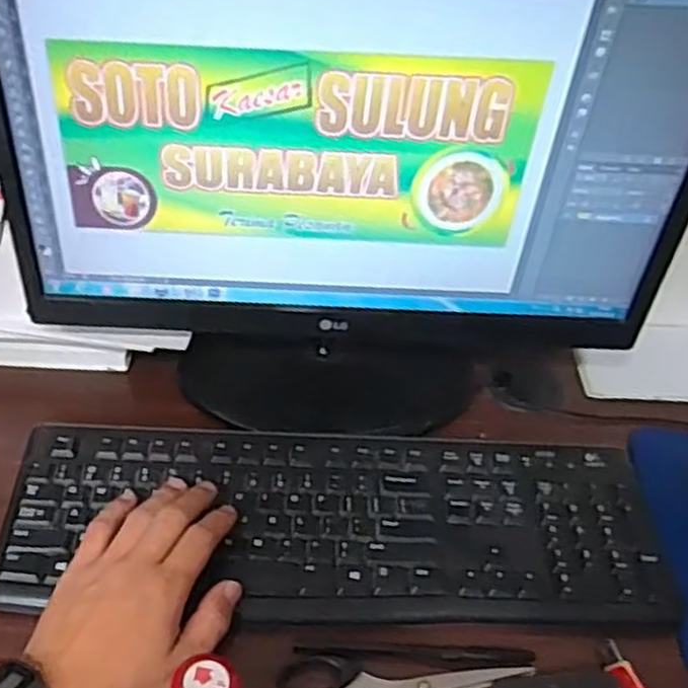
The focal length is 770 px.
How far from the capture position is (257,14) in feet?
1.482

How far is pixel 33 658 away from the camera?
39.4cm

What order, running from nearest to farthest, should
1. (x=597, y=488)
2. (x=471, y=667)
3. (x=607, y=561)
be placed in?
(x=471, y=667) → (x=607, y=561) → (x=597, y=488)

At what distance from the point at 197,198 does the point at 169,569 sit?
0.236 m

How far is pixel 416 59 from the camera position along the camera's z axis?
18.52 inches

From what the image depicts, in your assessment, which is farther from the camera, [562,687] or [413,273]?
[413,273]

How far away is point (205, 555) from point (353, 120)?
0.271 metres

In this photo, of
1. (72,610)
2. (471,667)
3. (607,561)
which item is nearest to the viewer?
(72,610)

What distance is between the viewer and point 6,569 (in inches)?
17.94

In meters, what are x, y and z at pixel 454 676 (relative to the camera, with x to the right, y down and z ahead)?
(0.066, 0.200, 0.446)

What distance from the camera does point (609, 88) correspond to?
0.482m

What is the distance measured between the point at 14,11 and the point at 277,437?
1.008ft

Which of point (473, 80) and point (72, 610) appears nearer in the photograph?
point (72, 610)

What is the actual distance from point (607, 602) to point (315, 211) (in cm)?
31.3

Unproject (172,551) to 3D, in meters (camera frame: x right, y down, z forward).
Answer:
(-0.101, 0.122, 0.434)

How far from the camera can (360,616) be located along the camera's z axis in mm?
464

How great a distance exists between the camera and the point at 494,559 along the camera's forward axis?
19.78 inches

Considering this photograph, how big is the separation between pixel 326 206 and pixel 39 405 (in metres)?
0.321

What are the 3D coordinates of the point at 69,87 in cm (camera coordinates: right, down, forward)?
(-16.1, -14.5, 46.2)

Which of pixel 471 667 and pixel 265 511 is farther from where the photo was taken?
pixel 265 511

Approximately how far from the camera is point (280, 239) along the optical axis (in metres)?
0.528

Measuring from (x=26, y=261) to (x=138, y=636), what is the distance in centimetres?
27.3

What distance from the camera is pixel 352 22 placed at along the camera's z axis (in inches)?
17.97
